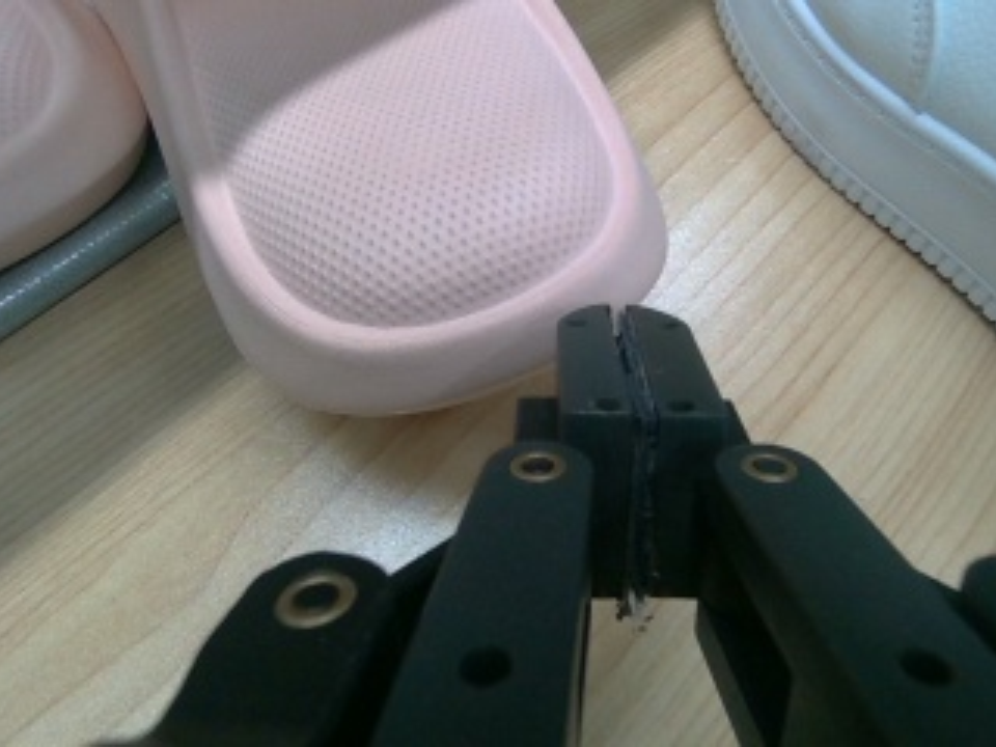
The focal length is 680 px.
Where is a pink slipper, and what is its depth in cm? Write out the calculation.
Location: (409, 200)
Edge pixels: (193, 238), (599, 80)
Size in the image = √((599 - 193)² + (238 - 80)²) = 436 px
Actual size ≈ 8.0 cm
Distance from the camera = focal length × actual size / size in the image = 680 × 8.0 / 436 = 12.5 cm
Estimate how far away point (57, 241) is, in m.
0.151
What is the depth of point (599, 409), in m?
0.081
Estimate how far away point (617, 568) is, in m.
0.080
